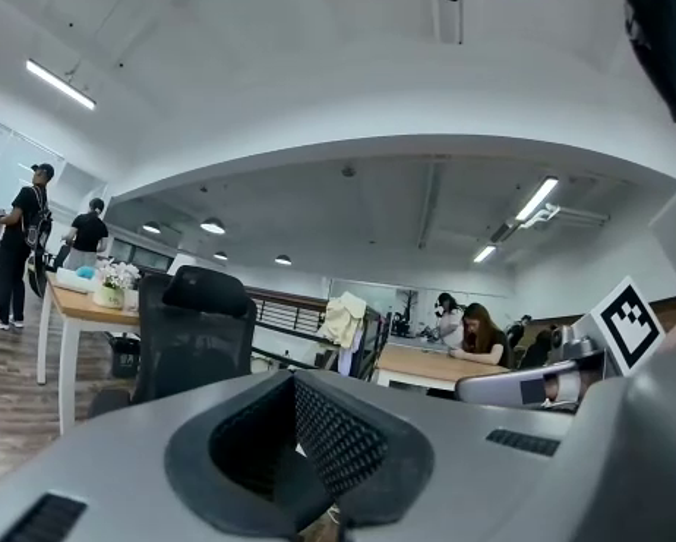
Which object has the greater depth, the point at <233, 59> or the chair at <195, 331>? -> The point at <233, 59>.
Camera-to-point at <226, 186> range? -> About 4.11 m.
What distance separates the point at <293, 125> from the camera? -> About 1.70 m.
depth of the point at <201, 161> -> About 1.97 m.
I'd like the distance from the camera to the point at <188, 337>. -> About 0.68 m.
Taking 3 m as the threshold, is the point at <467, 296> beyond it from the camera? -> Yes.
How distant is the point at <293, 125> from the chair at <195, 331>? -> About 1.83 m.
